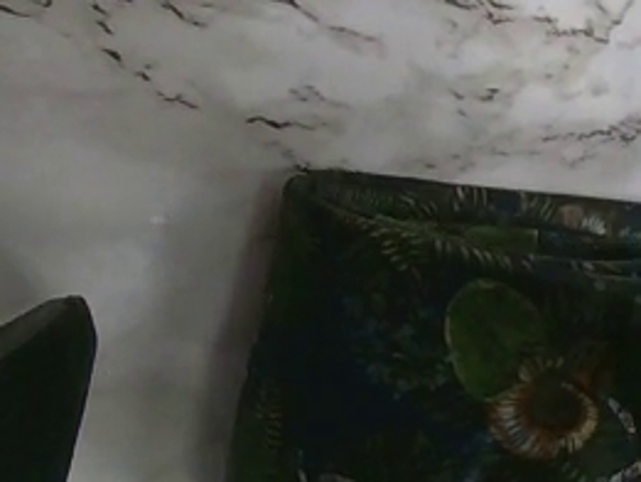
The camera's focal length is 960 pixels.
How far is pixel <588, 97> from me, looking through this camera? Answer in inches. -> Depth: 8.3in.
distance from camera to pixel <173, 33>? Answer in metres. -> 0.158m.
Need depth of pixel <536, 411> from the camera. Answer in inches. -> It's 5.7in away.
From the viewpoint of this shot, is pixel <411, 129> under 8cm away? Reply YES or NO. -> NO
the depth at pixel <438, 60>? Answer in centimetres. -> I'd estimate 18.6cm.
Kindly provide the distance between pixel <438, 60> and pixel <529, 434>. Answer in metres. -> It comes to 0.077m.
